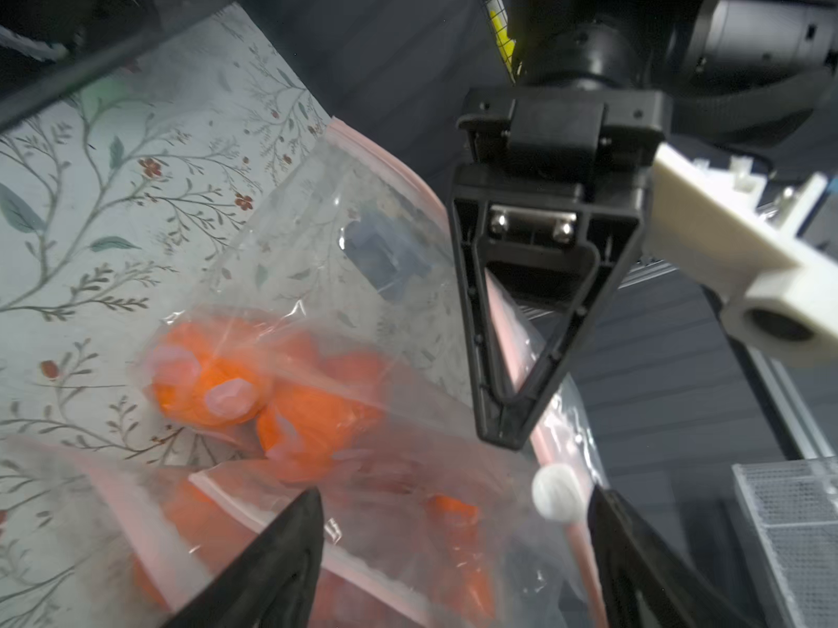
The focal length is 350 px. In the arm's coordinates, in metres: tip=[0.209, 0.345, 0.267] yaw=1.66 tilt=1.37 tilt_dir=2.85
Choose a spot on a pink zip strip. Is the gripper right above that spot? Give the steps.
Pink zip strip: pixel (505, 336)
Going straight down, the gripper lands at: (49, 556)
Error right in the image ≈ 0.010 m
Error up in the image ≈ 0.055 m
Image right, in the arm's axes = (cos(yaw), sin(yaw)) = (cos(1.66), sin(1.66)) = (-0.089, 0.996)
Image up, in the arm's axes = (-sin(yaw), cos(yaw)) = (-0.996, -0.089)
Move = error right × image right + error up × image up = 0.010 × (-0.089, 0.996) + 0.055 × (-0.996, -0.089) = (-0.056, 0.005) m
Target = tip + move = (0.209, 0.345) + (-0.056, 0.005) = (0.153, 0.350) m
Length of the move = √((-0.056)² + 0.005²) = 0.056 m
Lined up (within 0.02 m)? 0.056 ≥ 0.02, so no
